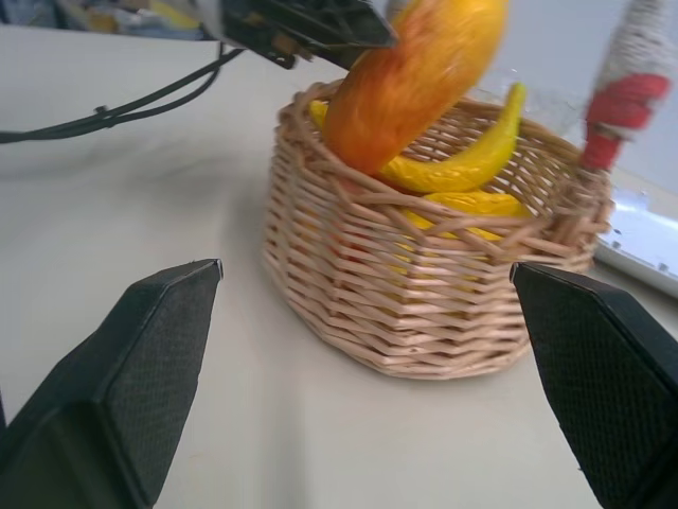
Can you tell how far the point at column 473, row 382 is from the camera (cm)? Round it. 24 centimetres
Compute the depth of the point at column 287, row 179 in camera coordinates. Report lengths in cm. Round it. 22 centimetres
Looking at this photo, what's the depth of the point at column 489, row 187 (cm)? Round it. 32 centimetres
what depth is the point at column 443, row 245 at
Report lengths in cm. Round it. 17 centimetres
which one is more distant the point at column 560, row 410 or the point at column 600, row 232 The point at column 600, row 232
Does the point at column 505, row 246 lie beyond 10 centimetres of the camera? Yep
Between the point at column 473, row 382 and the point at column 443, row 245, how far is it (cm)? Round it. 11 centimetres
